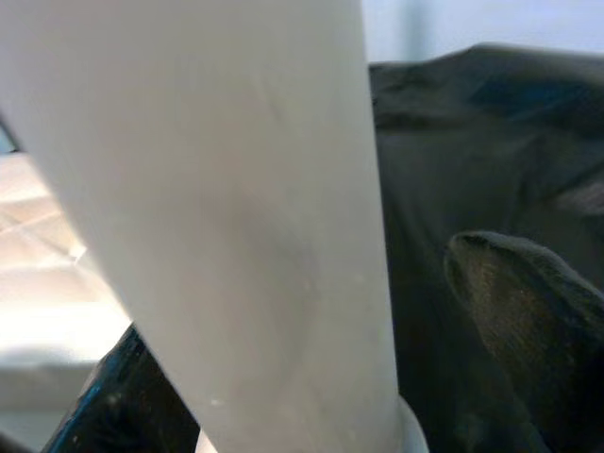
The camera sees the spot at (472, 276) at a depth of 9 centimeters.
The camera is separated from the spot at (107, 44) by 6 centimeters.
The range from the camera to the spot at (528, 368) is 7 centimeters.
The distance between the lens and the spot at (232, 61) is 7 centimeters.
Between the spot at (170, 382) and the spot at (497, 18), the greater distance from the camera belongs to the spot at (497, 18).
The camera depth at the spot at (163, 26) is 6 centimeters.
The distance from the spot at (232, 61) to the spot at (107, 44) is 2 centimeters.
